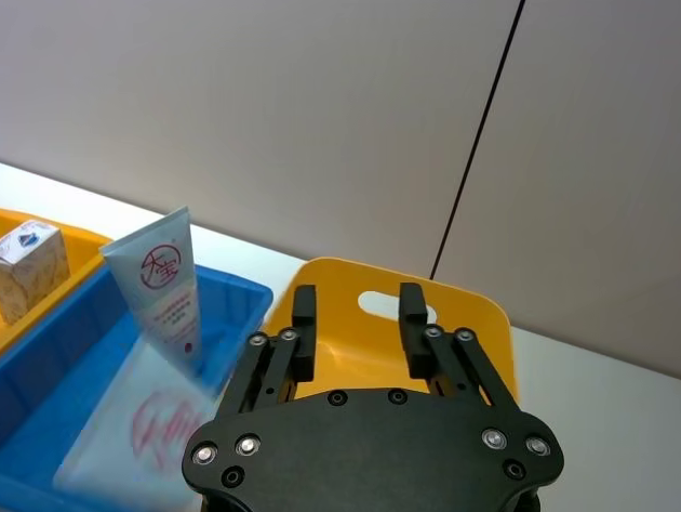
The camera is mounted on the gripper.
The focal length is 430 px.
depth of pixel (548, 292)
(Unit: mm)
Roughly 472 mm.
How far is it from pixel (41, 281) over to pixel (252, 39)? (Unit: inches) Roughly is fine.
They're about 12 in apart.
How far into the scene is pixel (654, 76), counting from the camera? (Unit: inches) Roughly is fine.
It's roughly 12 in from the lens.
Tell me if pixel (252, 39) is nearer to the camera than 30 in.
yes
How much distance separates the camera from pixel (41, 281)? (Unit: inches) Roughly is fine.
Around 17 in.
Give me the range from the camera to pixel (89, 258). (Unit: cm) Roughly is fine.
Roughly 47 cm from the viewpoint.
